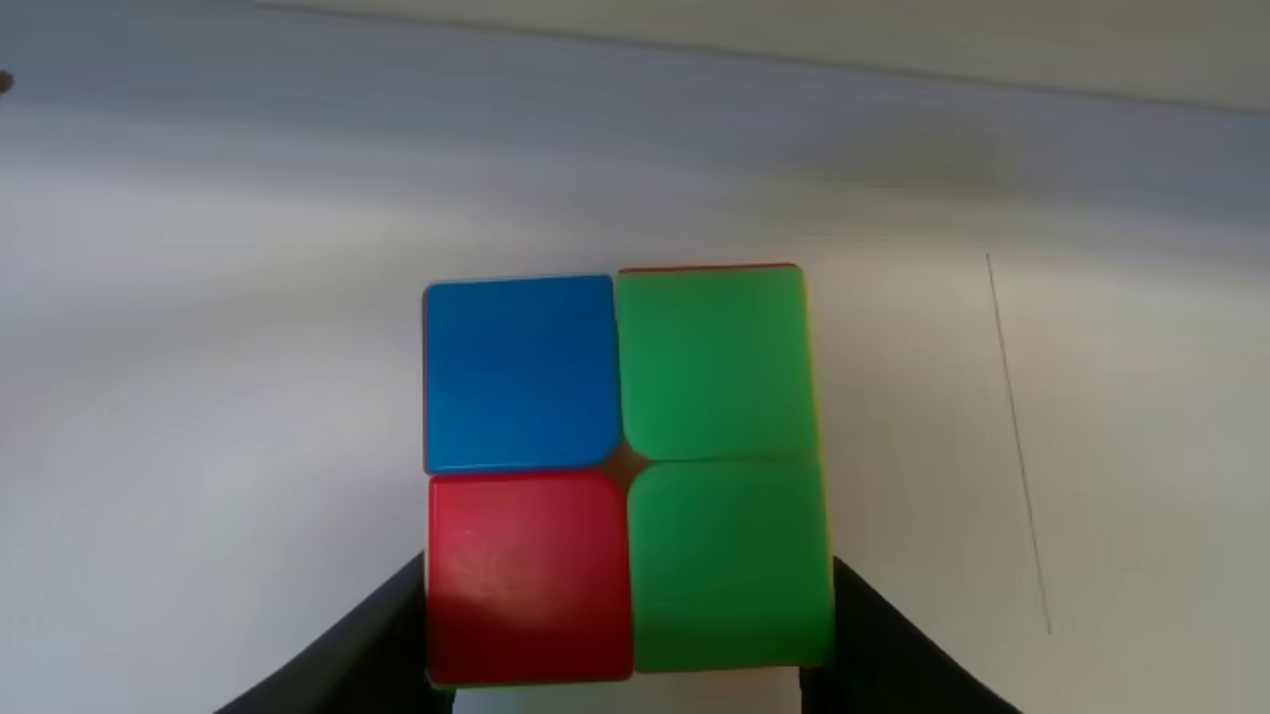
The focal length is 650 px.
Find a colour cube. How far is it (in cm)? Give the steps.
Position in the image: (628, 534)
Edge pixels: (611, 279), (632, 671)
Span in the image = sqrt((632 - 611)**2 + (671 - 279)**2) = 393 px
Physical span ~ 4.7 cm
Distance = focal length * physical span / span in the image = 650 * 4.7 / 393 = 7.8 cm
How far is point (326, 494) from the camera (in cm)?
13.6
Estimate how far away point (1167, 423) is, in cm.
16.2
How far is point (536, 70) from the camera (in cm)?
18.6
